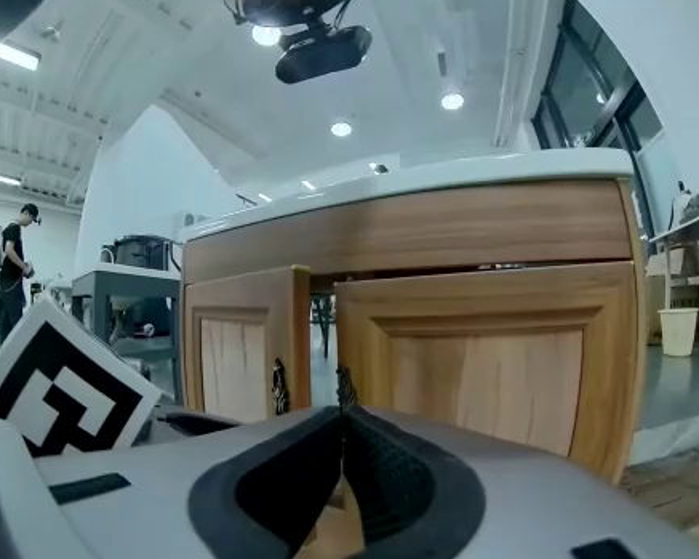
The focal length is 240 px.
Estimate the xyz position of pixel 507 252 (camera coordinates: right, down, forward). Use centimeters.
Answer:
(13.3, -2.3, 18.0)

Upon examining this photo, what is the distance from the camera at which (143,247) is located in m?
1.863

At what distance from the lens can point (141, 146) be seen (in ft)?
8.260

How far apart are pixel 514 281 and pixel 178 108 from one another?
7.831 metres

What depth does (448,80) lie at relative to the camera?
4.215 m

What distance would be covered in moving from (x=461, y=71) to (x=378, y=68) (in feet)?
5.835

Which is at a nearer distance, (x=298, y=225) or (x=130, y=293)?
(x=298, y=225)

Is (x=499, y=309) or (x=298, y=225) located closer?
(x=499, y=309)

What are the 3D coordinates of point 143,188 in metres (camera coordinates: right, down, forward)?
(-2.844, -1.270, 2.593)

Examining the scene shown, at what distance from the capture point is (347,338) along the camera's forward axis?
22.5 cm

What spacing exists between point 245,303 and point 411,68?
6.079 meters

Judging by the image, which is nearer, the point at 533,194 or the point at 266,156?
the point at 533,194

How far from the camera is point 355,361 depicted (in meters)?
0.220

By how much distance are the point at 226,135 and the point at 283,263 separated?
26.390 feet

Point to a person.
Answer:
(18, 266)

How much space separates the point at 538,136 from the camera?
4.115 m

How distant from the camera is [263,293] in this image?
214 millimetres

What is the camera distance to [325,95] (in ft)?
16.228
